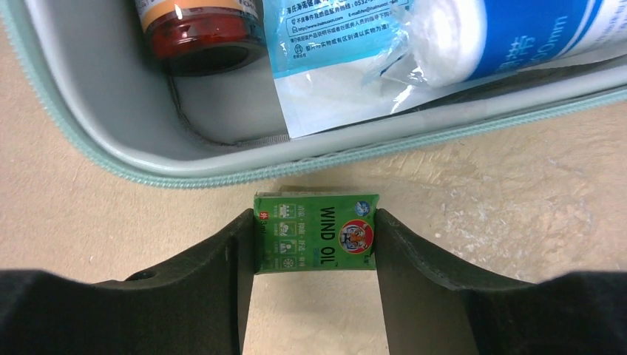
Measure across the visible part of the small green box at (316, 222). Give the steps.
Real size ≈ 3.4 cm
Edges: (316, 193), (316, 270)
Size in the image = 270 − 193 = 77 px
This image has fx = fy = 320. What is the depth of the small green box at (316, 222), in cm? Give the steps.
Depth = focal length × real size / size in the image = 320 × 3.4 / 77 = 14.1 cm
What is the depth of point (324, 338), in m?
0.182
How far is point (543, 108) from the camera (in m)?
0.089
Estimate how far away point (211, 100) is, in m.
0.154
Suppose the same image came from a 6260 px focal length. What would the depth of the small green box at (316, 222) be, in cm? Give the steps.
Depth = focal length × real size / size in the image = 6260 × 3.4 / 77 = 276.4 cm
